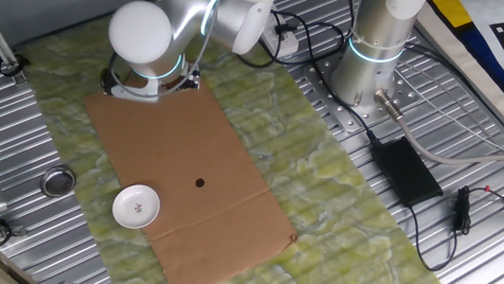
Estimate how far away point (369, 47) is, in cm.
106.7
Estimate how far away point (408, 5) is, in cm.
94.9
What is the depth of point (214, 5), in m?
0.786
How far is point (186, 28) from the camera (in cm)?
78.0
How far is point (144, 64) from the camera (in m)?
0.754
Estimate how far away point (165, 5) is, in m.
0.770
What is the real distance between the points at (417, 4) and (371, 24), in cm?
9.9
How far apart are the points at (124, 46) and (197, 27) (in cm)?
12.8
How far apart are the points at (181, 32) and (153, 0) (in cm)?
6.6
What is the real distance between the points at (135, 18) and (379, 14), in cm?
50.9
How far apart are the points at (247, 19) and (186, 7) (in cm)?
9.8
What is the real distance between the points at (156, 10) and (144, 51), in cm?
6.5
